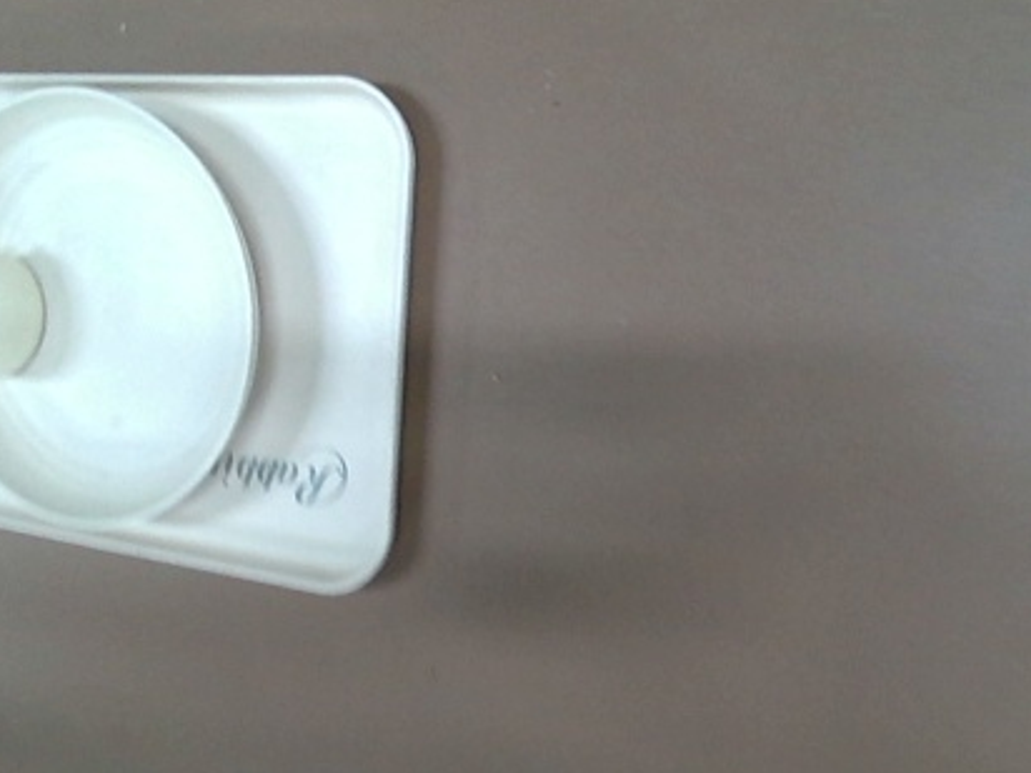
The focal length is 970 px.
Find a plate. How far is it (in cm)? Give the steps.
Pixel: (78, 186)
Endpoints: (37, 93), (140, 519)
Size in pixels = sqrt((140 - 37)^2 + (519 - 93)^2) = 438 px
True size: about 20.0 cm
Distance from the camera = focal length * true size / size in pixels = 970 * 20.0 / 438 = 44.3 cm
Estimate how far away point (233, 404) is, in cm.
43.2
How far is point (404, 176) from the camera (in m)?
0.393
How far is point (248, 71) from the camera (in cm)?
41.7
